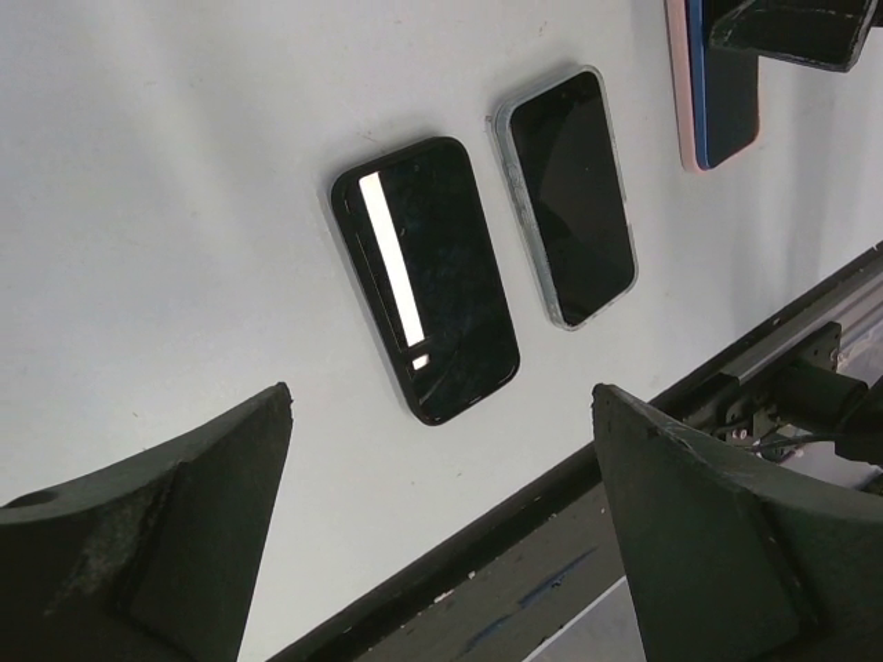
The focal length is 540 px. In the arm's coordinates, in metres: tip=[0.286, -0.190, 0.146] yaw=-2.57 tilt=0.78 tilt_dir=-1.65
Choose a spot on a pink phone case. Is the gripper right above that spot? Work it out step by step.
Pink phone case: pixel (679, 44)
Spot straight below the gripper: (297, 305)
Offset right in the picture: about 0.256 m
Offset up in the picture: about 0.141 m
Picture right, in the arm's axes = (cos(yaw), sin(yaw)) = (cos(-2.57), sin(-2.57)) = (-0.841, -0.541)
Picture up, in the arm's axes = (-sin(yaw), cos(yaw)) = (0.541, -0.841)
Move = offset right * picture right + offset up * picture up = 0.256 * (-0.841, -0.541) + 0.141 * (0.541, -0.841) = (-0.139, -0.257) m
New position = tip + move = (0.286, -0.190) + (-0.139, -0.257) = (0.147, -0.447) m
Length of the move = sqrt((-0.139)^2 + (-0.257)^2) = 0.292 m
Lined up (within 0.02 m)? 0.292 >= 0.02, so no
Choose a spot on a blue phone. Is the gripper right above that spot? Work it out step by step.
Blue phone: pixel (722, 75)
Spot straight below the gripper: (297, 305)
Offset right in the picture: about 0.289 m
Offset up in the picture: about 0.124 m
Picture right, in the arm's axes = (cos(yaw), sin(yaw)) = (cos(-2.57), sin(-2.57)) = (-0.841, -0.541)
Picture up, in the arm's axes = (-sin(yaw), cos(yaw)) = (0.541, -0.841)
Move = offset right * picture right + offset up * picture up = 0.289 * (-0.841, -0.541) + 0.124 * (0.541, -0.841) = (-0.176, -0.261) m
New position = tip + move = (0.286, -0.190) + (-0.176, -0.261) = (0.110, -0.451) m
Length of the move = sqrt((-0.176)^2 + (-0.261)^2) = 0.315 m
Lined up (within 0.02 m)? 0.315 >= 0.02, so no
